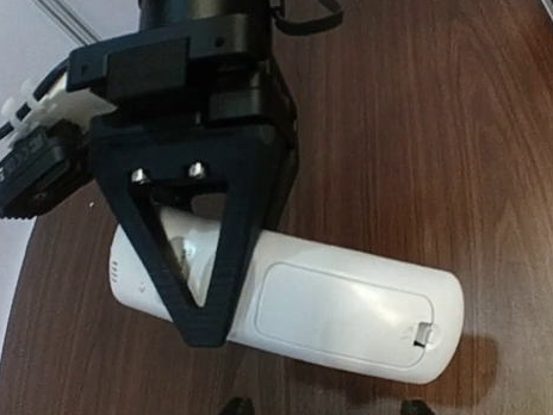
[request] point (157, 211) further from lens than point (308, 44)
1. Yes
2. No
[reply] 2
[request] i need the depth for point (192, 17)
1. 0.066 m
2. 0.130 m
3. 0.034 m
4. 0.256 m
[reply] 2
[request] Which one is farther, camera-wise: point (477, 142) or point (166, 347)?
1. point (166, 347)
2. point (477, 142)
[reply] 1
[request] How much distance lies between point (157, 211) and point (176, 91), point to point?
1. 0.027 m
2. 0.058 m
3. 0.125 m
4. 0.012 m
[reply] 2
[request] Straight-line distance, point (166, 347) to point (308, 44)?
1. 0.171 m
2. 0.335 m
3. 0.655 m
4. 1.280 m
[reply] 2
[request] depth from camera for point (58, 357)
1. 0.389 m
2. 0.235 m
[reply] 1
